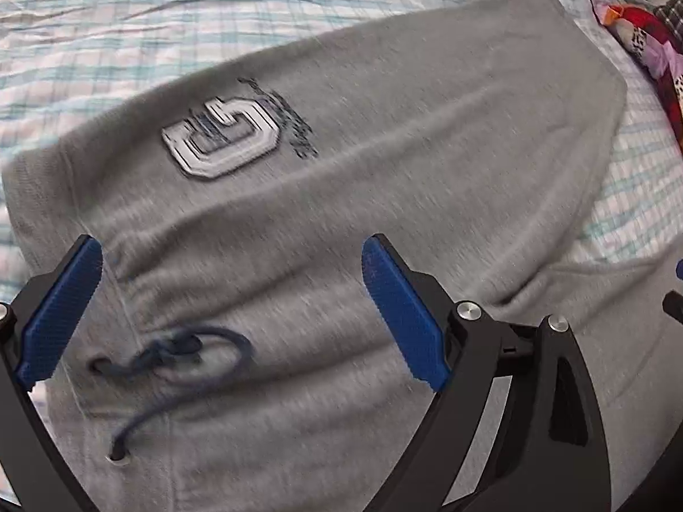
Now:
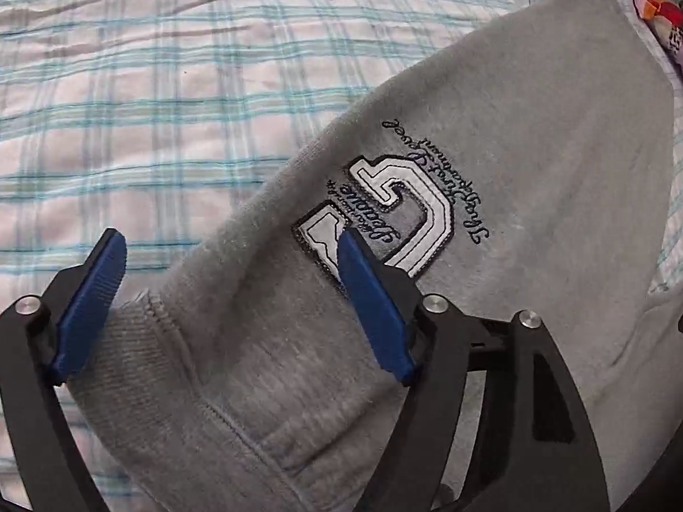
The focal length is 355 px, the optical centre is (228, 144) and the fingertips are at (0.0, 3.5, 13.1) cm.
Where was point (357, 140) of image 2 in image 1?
[213, 86]
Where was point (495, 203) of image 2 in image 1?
[329, 135]
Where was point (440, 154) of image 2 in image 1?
[282, 100]
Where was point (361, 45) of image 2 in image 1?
[245, 36]
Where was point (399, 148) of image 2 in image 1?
[248, 94]
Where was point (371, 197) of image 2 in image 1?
[215, 119]
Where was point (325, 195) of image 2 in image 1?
[183, 116]
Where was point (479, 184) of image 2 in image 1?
[314, 121]
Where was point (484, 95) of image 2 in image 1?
[347, 67]
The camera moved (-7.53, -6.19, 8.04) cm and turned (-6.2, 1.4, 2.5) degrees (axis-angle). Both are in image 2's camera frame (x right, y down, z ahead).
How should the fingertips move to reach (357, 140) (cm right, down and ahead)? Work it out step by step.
Match in image 1: (213, 86)
Lens distortion: small
Corrected for the turn = (213, 86) rotated by (6.2, -1.4, -2.5) degrees = (200, 47)
Shift in x = 200 - 357 = -157 px
Pixels from centre = 200 - 228 = -28 px
Depth = (focal length * move right - pixels from centre * move ahead) / shift = (355 * (-7.53) - (-28) * 8.04) / (-157) = (-2673.15 - (-225.12)) / (-157) = -2448.03 / (-157) = 15.6 cm
Right of the camera ≈ 5.9 cm
Down from the camera ≈ -0.2 cm
Offset = (right, down, depth) - fingertips = (5.9, -0.2, 15.6) - (0.0, 3.5, 13.1) = (5.9, -3.7, 2.5) cm
Between the fingers? no
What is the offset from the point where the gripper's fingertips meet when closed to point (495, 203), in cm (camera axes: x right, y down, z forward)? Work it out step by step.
Match in image 1: (329, 135)
Lens distortion: too large to triangulate
Depth by eye ≈ 13.9 cm
Right of the camera ≈ 13.3 cm
Down from the camera ≈ 2.9 cm
Offset = (right, down, depth) - fingertips = (13.3, 2.9, 13.9) - (0.0, 3.5, 13.1) = (13.3, -0.6, 0.8) cm
Between the fingers? no
